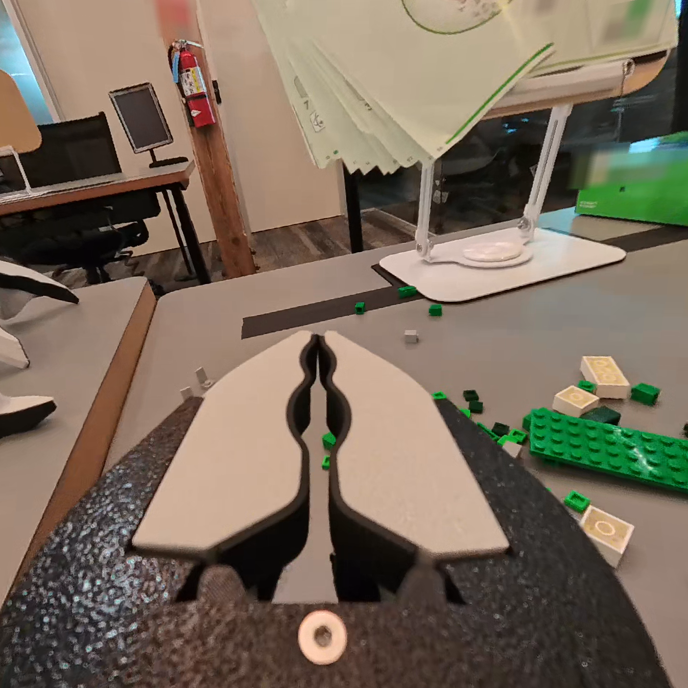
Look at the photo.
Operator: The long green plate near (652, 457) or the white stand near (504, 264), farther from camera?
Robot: The white stand.
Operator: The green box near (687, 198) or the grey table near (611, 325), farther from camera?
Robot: The green box.
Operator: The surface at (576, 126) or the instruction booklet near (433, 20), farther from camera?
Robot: The surface at (576, 126).
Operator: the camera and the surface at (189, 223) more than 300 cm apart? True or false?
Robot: False.
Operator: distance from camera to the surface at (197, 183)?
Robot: About 3306 mm.
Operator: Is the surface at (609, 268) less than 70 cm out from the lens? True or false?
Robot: True.
